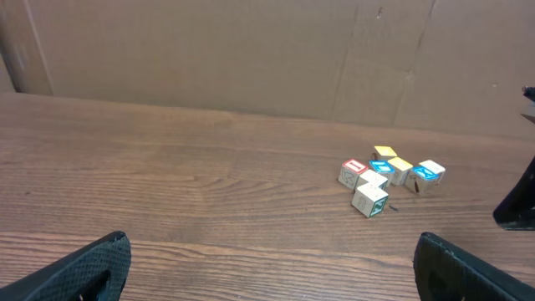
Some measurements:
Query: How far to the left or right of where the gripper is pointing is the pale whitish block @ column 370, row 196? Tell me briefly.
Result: I'd say 13.1 centimeters to the right.
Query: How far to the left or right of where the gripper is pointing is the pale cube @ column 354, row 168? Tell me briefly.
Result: I'd say 12.7 centimeters to the right.
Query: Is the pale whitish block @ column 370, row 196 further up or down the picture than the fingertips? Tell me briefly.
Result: In the picture, the pale whitish block @ column 370, row 196 appears further up.
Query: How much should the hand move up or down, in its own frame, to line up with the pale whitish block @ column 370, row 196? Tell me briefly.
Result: It's 13.4 centimeters down in the gripper's frame.
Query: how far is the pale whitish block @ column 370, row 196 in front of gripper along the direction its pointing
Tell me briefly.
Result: 21.7 centimeters forward.
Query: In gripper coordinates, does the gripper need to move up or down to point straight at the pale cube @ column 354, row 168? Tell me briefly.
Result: Go down.
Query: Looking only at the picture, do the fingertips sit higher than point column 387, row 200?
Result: No.
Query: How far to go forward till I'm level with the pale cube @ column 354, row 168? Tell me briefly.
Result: Roughly 28.1 centimeters ahead of the tips.
